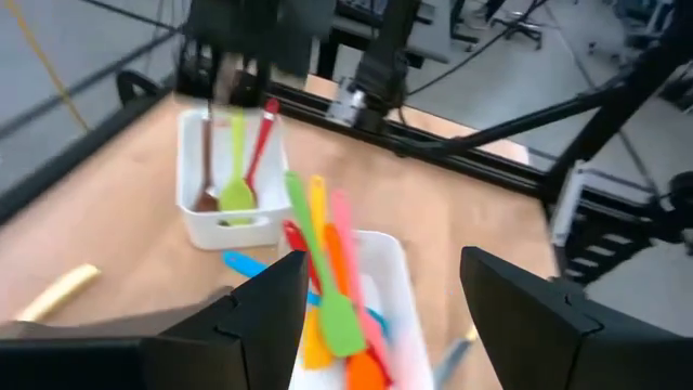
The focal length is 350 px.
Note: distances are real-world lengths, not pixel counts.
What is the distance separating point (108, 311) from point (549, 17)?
17.373 feet

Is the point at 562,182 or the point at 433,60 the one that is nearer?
the point at 562,182

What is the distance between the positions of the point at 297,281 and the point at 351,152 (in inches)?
22.11

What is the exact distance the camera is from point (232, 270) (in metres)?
0.43

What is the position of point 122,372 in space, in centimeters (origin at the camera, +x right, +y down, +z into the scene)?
(-2.4, 1.8, 3.6)

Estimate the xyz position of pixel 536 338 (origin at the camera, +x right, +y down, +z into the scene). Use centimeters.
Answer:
(3.7, 2.8, 6.9)

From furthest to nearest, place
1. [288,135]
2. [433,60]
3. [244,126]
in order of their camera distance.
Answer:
[433,60], [288,135], [244,126]

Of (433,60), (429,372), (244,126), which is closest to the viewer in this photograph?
(429,372)

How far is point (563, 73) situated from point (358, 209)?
12.842 feet

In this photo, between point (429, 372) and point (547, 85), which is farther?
point (547, 85)

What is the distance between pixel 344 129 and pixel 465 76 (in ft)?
8.57

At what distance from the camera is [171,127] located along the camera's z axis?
57.3 cm

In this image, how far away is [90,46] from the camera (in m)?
2.17

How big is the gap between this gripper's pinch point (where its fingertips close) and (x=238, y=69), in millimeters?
179

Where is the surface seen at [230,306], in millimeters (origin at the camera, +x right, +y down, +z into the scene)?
(-24, 21, 69)

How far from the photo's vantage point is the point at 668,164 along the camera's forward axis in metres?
2.87

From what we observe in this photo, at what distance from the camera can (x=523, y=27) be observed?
3.89 m

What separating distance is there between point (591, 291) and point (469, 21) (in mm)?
3063

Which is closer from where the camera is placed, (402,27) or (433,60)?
(402,27)

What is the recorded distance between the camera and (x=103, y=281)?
383 mm

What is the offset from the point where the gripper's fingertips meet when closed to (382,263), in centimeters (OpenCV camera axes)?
(3.1, 6.1, 32.2)

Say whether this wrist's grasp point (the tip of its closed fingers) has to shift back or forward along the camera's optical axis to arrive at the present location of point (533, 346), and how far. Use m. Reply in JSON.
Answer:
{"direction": "back", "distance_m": 0.039}

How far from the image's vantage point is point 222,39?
18.9 centimetres

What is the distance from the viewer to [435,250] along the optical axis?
1.728 feet

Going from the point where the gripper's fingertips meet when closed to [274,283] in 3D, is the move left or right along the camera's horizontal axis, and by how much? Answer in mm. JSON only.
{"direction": "left", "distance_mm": 27}

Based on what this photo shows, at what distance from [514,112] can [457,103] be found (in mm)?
489

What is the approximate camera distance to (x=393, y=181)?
0.61 m
